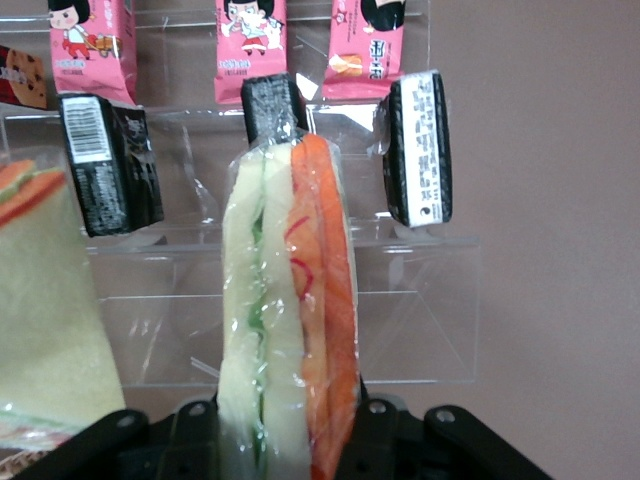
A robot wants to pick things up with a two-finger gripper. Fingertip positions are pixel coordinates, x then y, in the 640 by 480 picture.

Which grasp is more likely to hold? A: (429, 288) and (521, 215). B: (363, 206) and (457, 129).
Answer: B

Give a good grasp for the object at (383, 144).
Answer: [[361, 172], [457, 161]]

